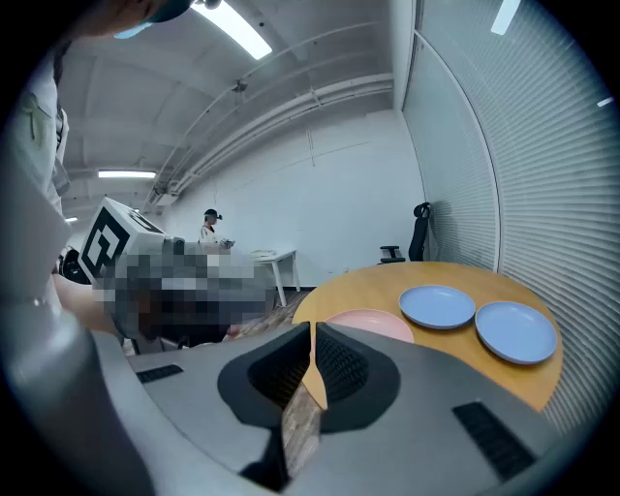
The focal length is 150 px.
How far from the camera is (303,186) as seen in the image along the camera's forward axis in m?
2.265

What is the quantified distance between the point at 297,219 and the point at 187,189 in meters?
3.622

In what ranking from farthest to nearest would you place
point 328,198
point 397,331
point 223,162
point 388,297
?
point 223,162 > point 328,198 > point 388,297 > point 397,331

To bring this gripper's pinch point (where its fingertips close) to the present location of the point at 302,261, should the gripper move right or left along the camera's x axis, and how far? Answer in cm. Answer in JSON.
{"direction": "left", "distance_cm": 13.7}

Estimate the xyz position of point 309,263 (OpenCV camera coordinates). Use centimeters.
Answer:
(-2.9, 23.6, 243.1)

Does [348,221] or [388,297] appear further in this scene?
[348,221]

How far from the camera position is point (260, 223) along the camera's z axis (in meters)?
2.630

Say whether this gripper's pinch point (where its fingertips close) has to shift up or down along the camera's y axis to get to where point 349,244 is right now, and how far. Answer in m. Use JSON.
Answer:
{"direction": "up", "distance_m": 0.118}

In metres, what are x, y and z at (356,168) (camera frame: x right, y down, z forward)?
(0.653, -1.181, 1.932)

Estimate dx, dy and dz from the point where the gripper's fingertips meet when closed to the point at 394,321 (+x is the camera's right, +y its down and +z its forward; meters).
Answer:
(0.263, 0.169, 0.282)

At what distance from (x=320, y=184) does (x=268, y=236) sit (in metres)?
1.279

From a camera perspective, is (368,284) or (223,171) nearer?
(368,284)

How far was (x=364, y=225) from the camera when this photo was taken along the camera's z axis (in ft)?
6.645

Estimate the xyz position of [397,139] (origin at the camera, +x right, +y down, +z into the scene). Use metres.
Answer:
(1.196, -1.510, 1.577)

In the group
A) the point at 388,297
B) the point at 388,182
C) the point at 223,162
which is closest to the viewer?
the point at 388,297

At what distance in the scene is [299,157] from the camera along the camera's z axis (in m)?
2.215

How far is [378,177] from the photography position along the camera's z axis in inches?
71.70

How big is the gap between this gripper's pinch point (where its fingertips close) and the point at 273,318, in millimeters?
2153

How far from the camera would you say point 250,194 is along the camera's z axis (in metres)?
2.619

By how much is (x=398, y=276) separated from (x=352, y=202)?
1.562 m

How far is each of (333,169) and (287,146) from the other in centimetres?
97.6

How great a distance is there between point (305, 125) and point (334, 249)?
220.0cm

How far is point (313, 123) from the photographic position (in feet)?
6.706

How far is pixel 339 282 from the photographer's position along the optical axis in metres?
0.799

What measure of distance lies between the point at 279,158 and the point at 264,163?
315 mm

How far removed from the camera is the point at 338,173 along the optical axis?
6.711ft

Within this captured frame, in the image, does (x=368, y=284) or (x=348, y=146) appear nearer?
(x=368, y=284)
